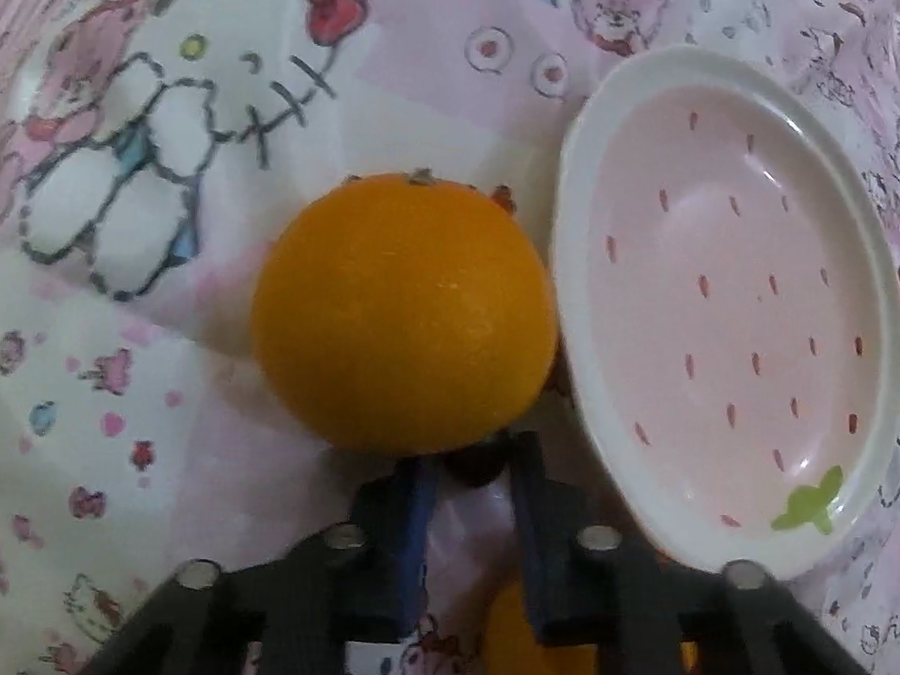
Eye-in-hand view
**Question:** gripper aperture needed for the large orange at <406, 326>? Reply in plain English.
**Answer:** Around 5.8 cm across.

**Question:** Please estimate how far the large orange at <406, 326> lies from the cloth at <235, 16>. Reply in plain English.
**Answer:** Roughly 10.4 cm.

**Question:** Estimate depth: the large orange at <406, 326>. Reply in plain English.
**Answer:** That's 7.9 cm.

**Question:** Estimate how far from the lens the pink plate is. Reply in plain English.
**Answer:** 16.7 cm or so.

